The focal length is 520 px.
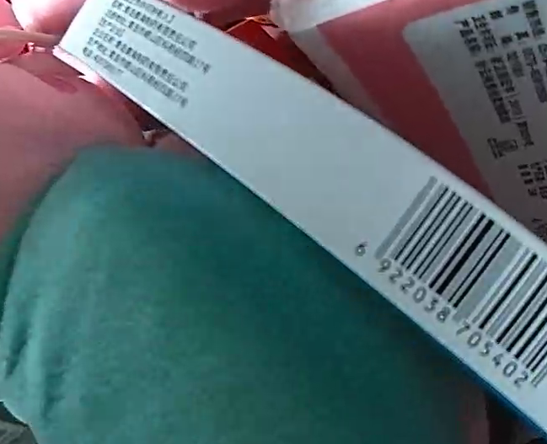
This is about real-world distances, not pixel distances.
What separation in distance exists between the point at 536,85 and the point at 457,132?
2.0 cm

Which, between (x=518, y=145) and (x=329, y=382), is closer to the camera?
(x=329, y=382)

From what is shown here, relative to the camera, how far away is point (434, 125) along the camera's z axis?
0.326 ft

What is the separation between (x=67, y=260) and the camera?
0.08 meters

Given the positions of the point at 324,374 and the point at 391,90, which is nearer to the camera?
the point at 324,374

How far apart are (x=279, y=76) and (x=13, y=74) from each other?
6.8 centimetres

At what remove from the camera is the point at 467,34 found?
0.262 ft

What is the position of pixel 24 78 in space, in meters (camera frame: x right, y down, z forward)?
(-0.056, -0.034, 0.105)

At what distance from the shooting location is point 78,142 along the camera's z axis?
101mm

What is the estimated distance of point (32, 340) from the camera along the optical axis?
78 mm

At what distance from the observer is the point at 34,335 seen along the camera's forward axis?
78 millimetres

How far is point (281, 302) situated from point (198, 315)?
0.01 m

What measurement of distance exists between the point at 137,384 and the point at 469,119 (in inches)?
3.06

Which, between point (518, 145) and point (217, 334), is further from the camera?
point (518, 145)

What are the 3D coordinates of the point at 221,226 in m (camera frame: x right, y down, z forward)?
(-0.008, 0.001, 0.081)

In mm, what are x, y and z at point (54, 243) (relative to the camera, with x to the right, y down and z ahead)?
(-38, 3, 84)

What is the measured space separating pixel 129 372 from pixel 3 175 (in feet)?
0.17

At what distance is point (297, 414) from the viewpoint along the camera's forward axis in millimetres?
68

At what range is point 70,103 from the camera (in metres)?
0.10

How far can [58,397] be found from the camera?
7.4 cm
